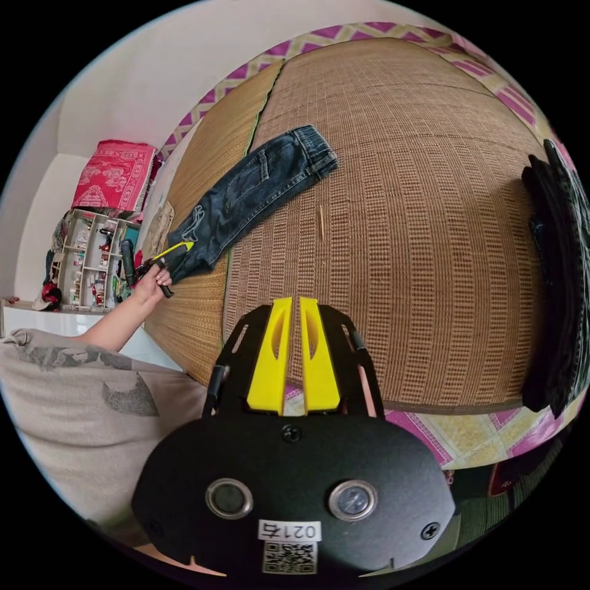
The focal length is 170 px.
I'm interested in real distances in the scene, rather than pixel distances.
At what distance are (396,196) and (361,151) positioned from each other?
0.143m

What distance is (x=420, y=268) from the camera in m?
0.235

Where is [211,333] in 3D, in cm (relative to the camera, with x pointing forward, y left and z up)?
(49.1, 26.4, -9.3)

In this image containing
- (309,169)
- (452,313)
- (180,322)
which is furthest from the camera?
(180,322)

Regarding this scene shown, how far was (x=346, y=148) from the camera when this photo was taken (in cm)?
29.5

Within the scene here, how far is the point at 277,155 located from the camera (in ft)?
1.079

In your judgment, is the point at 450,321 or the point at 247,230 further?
the point at 247,230

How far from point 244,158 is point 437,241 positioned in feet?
1.841

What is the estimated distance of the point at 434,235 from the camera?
0.220 m

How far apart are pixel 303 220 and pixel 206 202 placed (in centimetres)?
44.1

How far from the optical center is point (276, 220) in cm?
38.6

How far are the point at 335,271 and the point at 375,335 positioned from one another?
0.132 m

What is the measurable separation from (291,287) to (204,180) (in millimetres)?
724

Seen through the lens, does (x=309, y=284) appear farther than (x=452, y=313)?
Yes

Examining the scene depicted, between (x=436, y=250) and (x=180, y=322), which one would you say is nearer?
(x=436, y=250)

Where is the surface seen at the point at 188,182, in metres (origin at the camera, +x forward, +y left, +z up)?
(0.771, 0.645, 0.700)

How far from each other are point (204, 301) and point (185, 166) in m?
1.174

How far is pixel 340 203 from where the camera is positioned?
0.996 ft

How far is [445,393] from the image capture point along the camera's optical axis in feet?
0.672

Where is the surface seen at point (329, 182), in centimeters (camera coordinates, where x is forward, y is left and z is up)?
(31.5, -6.5, 24.9)

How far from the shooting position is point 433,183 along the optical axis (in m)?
0.210

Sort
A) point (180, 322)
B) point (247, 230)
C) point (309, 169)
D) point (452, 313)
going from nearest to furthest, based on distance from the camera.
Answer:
point (452, 313) → point (309, 169) → point (247, 230) → point (180, 322)

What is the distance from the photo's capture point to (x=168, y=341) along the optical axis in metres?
0.688
